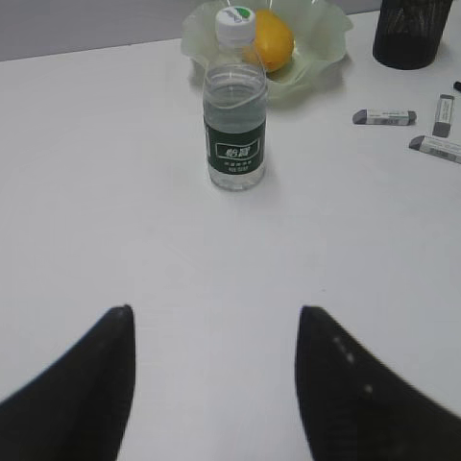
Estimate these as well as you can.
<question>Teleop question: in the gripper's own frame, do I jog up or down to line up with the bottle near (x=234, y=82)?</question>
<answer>Up.</answer>
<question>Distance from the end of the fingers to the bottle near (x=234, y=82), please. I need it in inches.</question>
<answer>12.5 inches.</answer>
